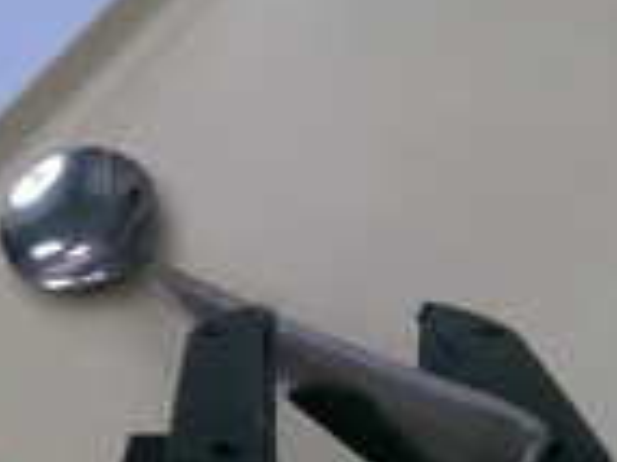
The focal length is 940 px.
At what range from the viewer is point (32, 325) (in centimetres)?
20.1

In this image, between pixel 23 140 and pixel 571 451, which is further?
pixel 23 140

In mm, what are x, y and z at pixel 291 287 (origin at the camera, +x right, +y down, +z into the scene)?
(-4, 11, 181)

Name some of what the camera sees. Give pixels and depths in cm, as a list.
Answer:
- spoon (75, 222): 20.0 cm

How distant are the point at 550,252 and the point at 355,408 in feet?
0.289

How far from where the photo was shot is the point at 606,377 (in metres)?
0.147

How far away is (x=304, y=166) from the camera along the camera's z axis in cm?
20.1

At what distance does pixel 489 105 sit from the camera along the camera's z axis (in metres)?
0.193

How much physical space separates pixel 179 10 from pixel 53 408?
0.395ft

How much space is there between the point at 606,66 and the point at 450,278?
54 mm

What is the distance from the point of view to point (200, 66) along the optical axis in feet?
0.782

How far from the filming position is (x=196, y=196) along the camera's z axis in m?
0.208

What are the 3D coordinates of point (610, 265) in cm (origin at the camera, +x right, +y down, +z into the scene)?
(5.0, 0.6, 15.9)

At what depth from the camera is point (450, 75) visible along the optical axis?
0.666 feet

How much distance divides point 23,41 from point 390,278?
6.49 inches

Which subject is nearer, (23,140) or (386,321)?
(386,321)

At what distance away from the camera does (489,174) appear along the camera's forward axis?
182 mm
